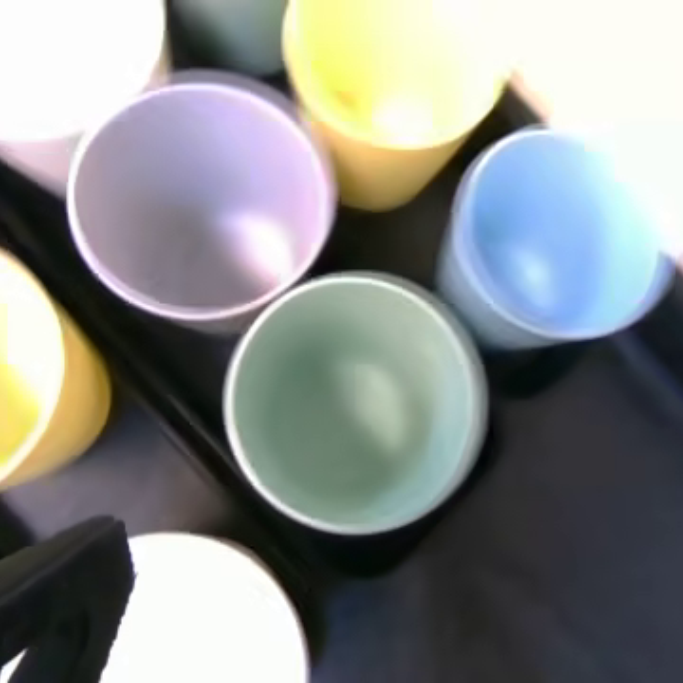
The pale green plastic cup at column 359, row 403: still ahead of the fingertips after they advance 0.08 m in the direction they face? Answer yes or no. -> yes
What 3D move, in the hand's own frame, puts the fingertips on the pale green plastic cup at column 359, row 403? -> Measured from the fingertips in the gripper's own frame, the pale green plastic cup at column 359, row 403 lies 3 cm to the left, 7 cm down and 15 cm forward.
